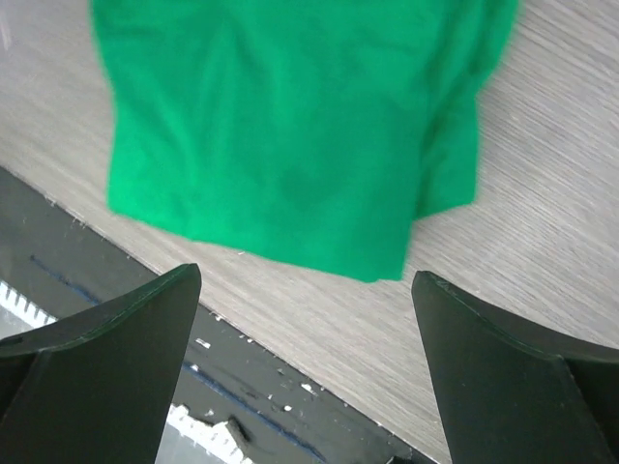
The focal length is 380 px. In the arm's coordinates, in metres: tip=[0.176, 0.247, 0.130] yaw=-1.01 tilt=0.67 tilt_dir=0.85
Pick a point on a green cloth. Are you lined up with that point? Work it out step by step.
Green cloth: at (291, 130)
Where the gripper would land if lowered straight down: (333, 236)
Error right in the image ≈ -0.028 m
Error up in the image ≈ 0.058 m
Image right, in the arm's axes = (cos(yaw), sin(yaw)) = (cos(-1.01), sin(-1.01)) = (0.532, -0.847)
Image up, in the arm's axes = (-sin(yaw), cos(yaw)) = (0.847, 0.532)
Move = error right × image right + error up × image up = -0.028 × (0.532, -0.847) + 0.058 × (0.847, 0.532) = (0.034, 0.055) m
New position = tip + move = (0.176, 0.247) + (0.034, 0.055) = (0.210, 0.302) m
Distance to move = √(0.034² + 0.055²) = 0.065 m
Lined up (within 0.02 m)? 0.065 ≥ 0.02, so no
